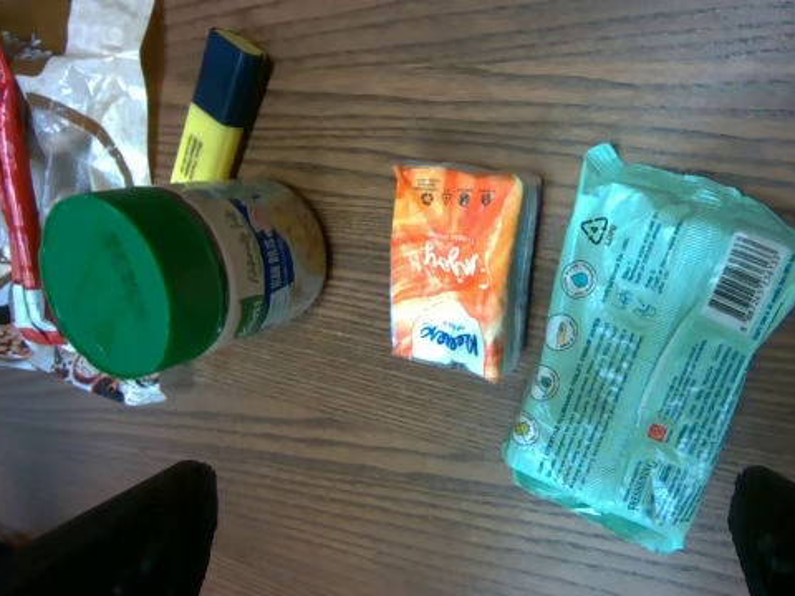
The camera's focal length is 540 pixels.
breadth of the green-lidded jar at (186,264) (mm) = 61
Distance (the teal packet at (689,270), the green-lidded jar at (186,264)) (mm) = 163
